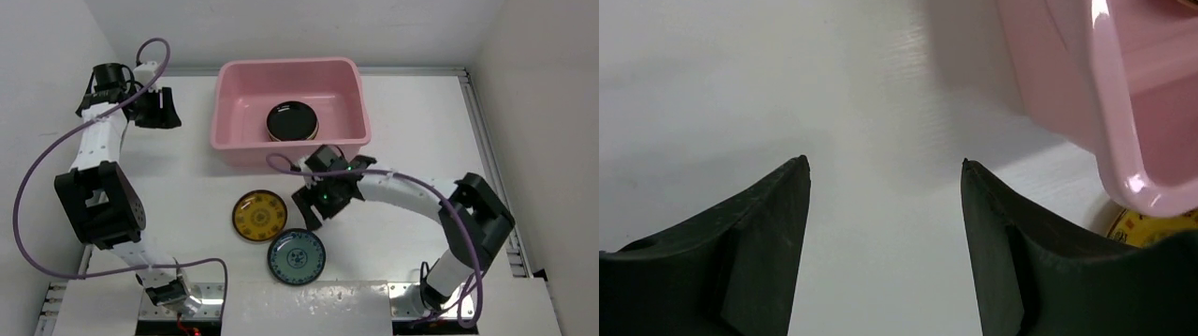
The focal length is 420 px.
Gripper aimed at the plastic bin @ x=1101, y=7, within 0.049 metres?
no
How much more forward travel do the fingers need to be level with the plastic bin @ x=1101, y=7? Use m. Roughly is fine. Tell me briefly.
Around 0.07 metres to go.
